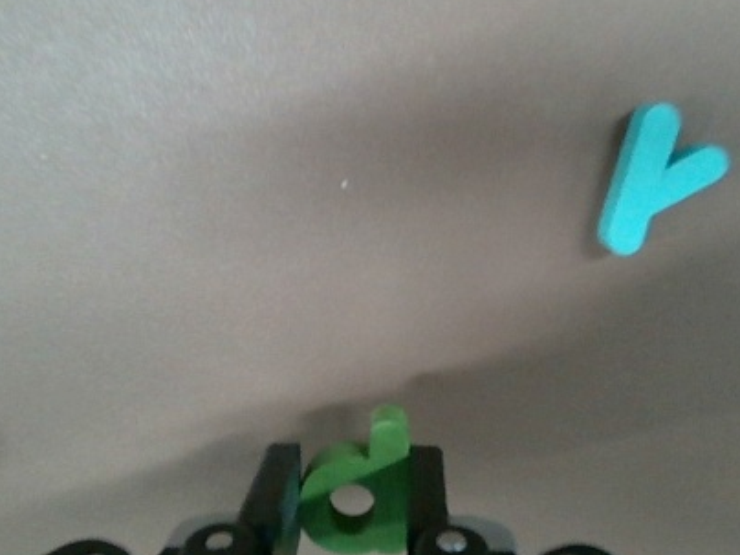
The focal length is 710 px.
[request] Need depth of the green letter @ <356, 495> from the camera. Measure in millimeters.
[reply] Around 179 mm.
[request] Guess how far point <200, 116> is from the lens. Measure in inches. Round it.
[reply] Around 6 in.
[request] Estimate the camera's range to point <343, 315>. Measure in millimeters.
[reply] Around 176 mm.
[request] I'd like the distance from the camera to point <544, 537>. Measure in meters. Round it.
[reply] Around 0.19 m.
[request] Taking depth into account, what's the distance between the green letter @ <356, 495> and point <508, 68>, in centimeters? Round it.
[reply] Around 11 cm.
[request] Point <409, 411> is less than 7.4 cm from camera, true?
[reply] No.
